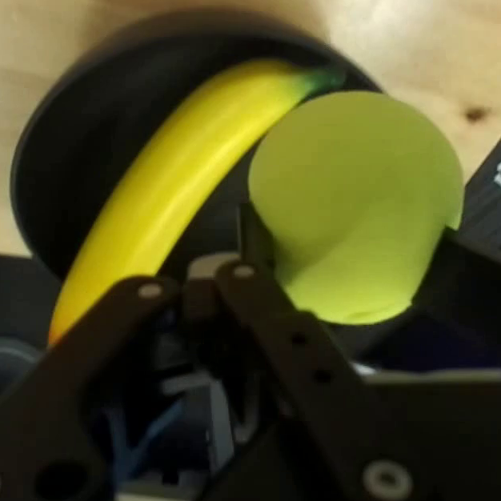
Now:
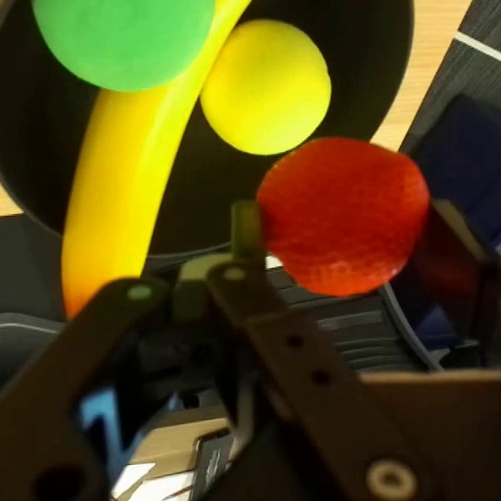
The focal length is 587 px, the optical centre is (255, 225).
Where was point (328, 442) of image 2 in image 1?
on the gripper
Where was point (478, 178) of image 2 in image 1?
out of view
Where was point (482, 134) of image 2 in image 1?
out of view
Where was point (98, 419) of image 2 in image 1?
on the gripper
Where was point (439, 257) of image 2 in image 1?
on the gripper
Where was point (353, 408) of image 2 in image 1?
on the gripper
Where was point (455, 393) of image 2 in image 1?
on the gripper
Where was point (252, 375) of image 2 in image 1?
on the gripper
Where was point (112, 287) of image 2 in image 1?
on the gripper
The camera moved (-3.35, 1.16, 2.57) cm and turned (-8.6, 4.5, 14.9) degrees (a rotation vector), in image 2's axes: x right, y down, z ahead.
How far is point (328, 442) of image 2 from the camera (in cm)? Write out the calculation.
Same point in image 1: it moves with the camera, so can't triangulate
Depth: about 7.1 cm
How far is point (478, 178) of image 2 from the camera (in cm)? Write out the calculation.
Same point in image 1: out of view, so can't triangulate
Depth: about 153.4 cm
